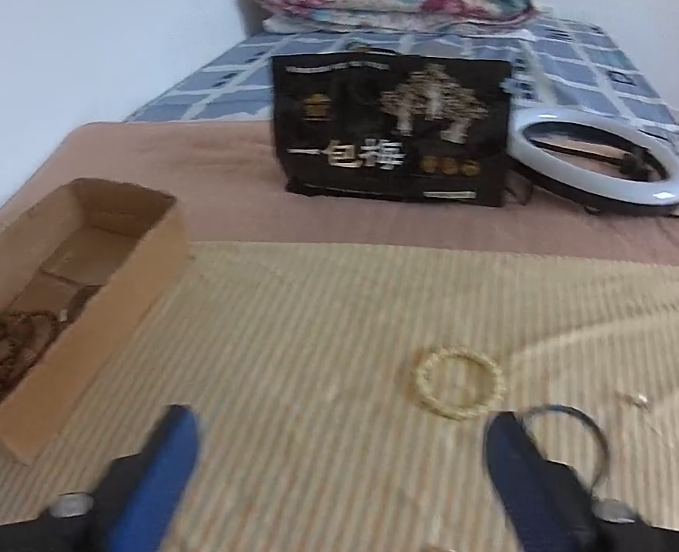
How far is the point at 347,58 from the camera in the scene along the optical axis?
40.9 centimetres

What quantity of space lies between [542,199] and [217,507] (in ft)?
1.377

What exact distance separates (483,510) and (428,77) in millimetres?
351

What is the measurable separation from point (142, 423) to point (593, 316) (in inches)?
13.62

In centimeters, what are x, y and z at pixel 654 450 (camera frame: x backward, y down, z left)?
(-24.6, 11.3, -20.7)

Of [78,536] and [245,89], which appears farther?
[245,89]

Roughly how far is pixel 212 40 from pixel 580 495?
1.177 meters

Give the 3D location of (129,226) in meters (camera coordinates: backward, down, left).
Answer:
(-0.444, -0.050, 0.211)

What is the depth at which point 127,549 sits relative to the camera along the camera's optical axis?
65 mm

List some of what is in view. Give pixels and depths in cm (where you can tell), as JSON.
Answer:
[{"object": "black ring", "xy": [568, 436]}, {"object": "striped cloth", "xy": [318, 306], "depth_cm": 36.9}]

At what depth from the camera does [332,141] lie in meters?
0.452

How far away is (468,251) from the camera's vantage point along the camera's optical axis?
0.400m

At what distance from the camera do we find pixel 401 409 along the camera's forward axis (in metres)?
0.295

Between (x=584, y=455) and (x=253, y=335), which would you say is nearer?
(x=584, y=455)

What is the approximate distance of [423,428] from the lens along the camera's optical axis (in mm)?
284

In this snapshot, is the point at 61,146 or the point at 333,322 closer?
the point at 333,322

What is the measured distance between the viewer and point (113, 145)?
63.6 cm

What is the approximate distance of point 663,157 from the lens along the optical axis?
48.4cm
